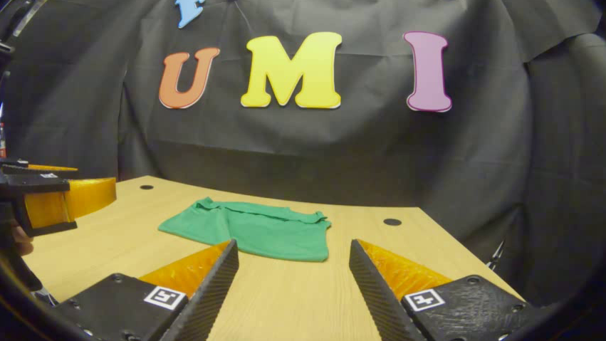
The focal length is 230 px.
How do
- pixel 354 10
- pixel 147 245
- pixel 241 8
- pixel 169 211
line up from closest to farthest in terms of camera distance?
1. pixel 147 245
2. pixel 169 211
3. pixel 354 10
4. pixel 241 8

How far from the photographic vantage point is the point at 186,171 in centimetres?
84.4

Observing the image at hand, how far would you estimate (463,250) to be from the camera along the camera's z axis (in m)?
0.403

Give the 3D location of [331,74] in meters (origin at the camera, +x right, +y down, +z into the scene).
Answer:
(0.095, -0.352, 0.676)

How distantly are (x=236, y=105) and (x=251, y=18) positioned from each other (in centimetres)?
44.1

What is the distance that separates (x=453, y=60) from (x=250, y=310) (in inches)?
35.18

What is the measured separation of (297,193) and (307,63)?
512mm

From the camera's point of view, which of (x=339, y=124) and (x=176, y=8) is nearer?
(x=339, y=124)

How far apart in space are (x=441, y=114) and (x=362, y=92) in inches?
10.66

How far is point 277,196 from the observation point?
31.80 inches

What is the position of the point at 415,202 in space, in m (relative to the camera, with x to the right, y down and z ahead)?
(0.394, 0.137, 0.728)

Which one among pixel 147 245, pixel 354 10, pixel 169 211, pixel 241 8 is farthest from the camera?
pixel 241 8

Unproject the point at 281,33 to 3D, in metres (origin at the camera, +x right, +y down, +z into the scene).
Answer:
(-0.078, -0.580, 0.706)

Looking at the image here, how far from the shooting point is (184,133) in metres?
0.808

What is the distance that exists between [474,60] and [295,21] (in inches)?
27.03

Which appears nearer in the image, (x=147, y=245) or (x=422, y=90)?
(x=147, y=245)

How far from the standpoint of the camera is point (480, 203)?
591mm

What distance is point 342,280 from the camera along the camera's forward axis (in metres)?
0.359

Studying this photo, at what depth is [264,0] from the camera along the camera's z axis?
70.3 cm

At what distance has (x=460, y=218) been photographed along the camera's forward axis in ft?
2.076

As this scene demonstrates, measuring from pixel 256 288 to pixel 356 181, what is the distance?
0.513 meters

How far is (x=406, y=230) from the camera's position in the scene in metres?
0.552

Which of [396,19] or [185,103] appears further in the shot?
[185,103]
